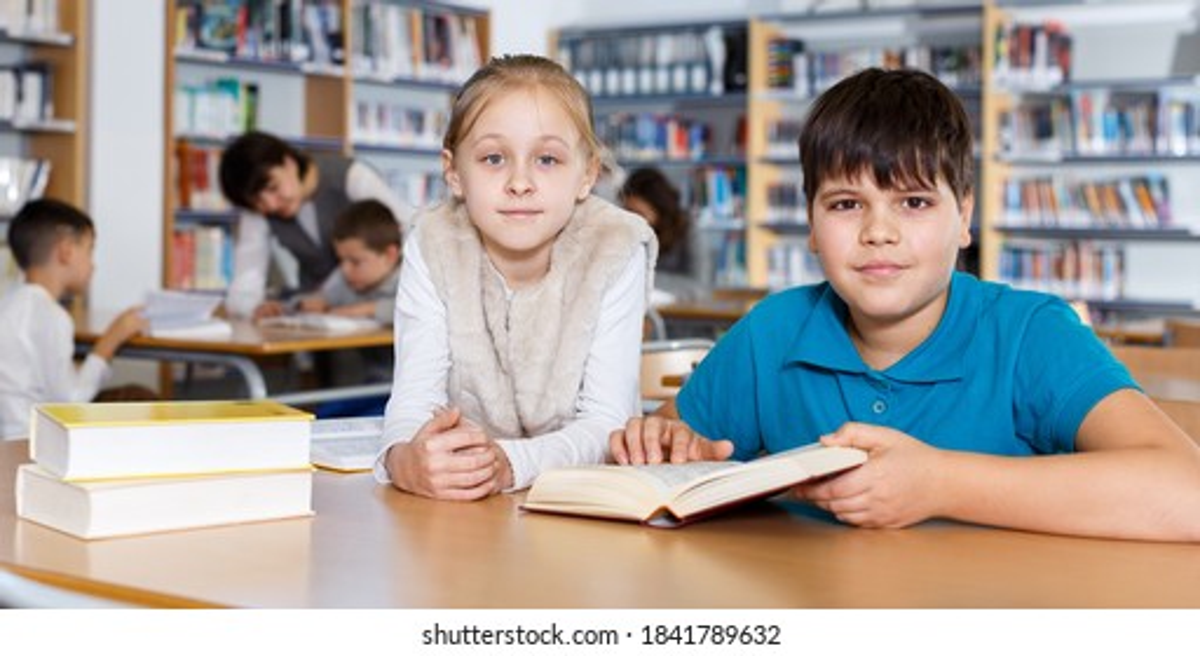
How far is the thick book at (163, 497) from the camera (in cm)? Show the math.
Endpoints: (14, 503), (313, 510)
Actual size ≈ 23.7 cm
Apparent size = √((313 − 14)² + (510 − 503)²) = 299 px
Focal length ≈ 1480 px
Distance from the camera = focal length × actual size ÷ apparent size = 1480 × 23.7 ÷ 299 = 117.3 cm
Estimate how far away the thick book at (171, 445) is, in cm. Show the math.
Endpoints: (30, 443), (311, 436)
Actual size ≈ 22.4 cm
Apparent size = √((311 − 30)² + (443 − 436)²) = 281 px
Distance from the camera = focal length × actual size ÷ apparent size = 1480 × 22.4 ÷ 281 = 118.0 cm
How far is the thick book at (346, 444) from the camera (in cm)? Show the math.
Endpoints: (310, 444), (379, 444)
Actual size ≈ 7.8 cm
Apparent size = 379 − 310 = 69 px
Distance from the camera = focal length × actual size ÷ apparent size = 1480 × 7.8 ÷ 69 = 167.3 cm
